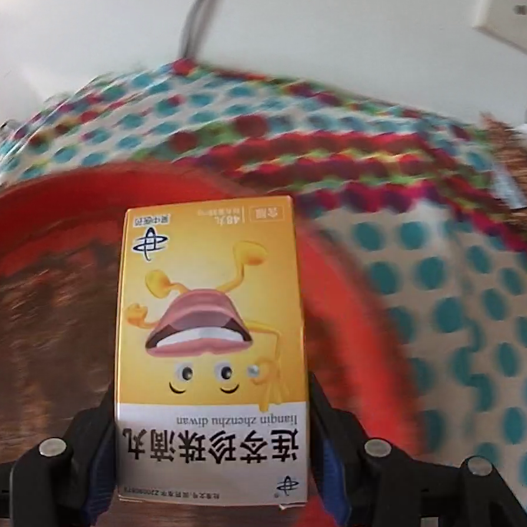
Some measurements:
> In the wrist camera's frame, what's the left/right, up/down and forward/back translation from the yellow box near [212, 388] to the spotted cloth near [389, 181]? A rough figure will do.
139 millimeters right, 106 millimeters up, 168 millimeters forward
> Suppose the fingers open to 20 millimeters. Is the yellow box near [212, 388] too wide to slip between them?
yes
